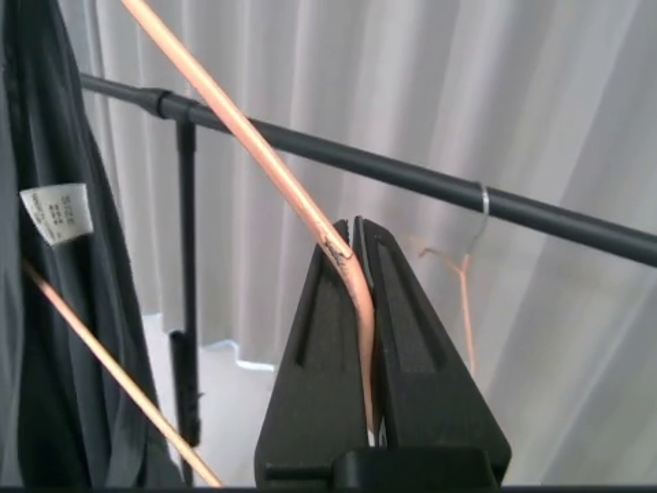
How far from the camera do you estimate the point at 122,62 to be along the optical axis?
4.514ft

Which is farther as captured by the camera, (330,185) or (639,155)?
(330,185)

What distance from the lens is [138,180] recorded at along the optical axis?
1.539 m

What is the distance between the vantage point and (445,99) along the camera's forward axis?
97.8 cm

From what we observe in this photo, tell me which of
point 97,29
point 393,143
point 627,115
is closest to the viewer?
point 627,115

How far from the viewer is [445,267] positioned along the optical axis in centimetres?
113.2

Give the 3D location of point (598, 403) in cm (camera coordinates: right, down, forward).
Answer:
(61.1, 35.5, 101.3)

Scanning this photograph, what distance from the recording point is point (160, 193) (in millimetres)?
1509

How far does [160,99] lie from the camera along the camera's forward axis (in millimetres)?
520

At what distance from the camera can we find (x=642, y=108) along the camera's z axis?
80.5 centimetres

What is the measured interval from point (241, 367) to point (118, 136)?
943mm

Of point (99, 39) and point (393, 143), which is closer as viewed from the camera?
point (393, 143)

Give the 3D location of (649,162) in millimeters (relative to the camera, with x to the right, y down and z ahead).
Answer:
(592, -155, 827)

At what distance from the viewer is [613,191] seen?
872mm

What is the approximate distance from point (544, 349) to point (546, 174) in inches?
16.84

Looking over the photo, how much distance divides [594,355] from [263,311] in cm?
101.0

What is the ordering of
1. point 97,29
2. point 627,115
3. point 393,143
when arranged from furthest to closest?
point 97,29 → point 393,143 → point 627,115

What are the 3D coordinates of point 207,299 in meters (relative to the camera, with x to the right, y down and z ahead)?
(-0.442, 0.191, 1.607)

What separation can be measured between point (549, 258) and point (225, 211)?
3.155 ft

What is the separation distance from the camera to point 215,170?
1392 millimetres

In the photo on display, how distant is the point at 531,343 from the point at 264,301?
860 mm

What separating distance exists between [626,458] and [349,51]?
114.4 cm

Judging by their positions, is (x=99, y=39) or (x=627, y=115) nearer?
(x=627, y=115)
